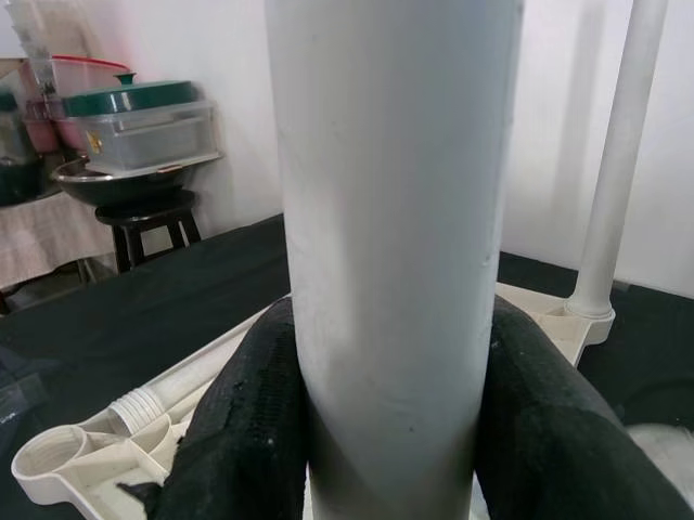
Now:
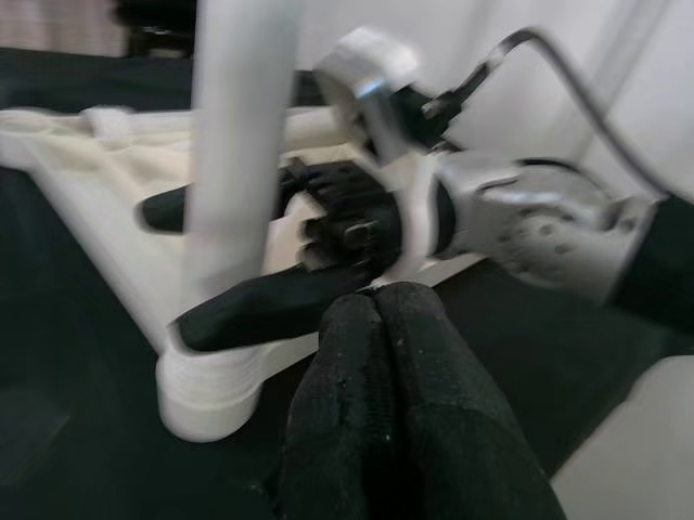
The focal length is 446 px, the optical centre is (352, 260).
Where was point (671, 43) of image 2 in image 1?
out of view
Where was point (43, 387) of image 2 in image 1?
out of view
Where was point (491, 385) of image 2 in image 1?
on the gripper
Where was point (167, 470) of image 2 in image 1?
out of view
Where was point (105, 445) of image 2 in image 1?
out of view
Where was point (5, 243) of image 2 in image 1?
out of view
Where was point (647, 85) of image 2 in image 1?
out of view
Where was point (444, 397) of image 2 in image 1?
on the gripper
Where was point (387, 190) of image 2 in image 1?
out of view
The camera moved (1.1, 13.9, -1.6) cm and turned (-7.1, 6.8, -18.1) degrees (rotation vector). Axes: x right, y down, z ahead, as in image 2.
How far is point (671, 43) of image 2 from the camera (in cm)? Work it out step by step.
Match in image 1: out of view, so can't triangulate
Estimated depth ~ 52.0 cm
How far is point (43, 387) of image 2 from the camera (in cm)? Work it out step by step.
Match in image 1: out of view, so can't triangulate
Estimated depth ~ 25.3 cm
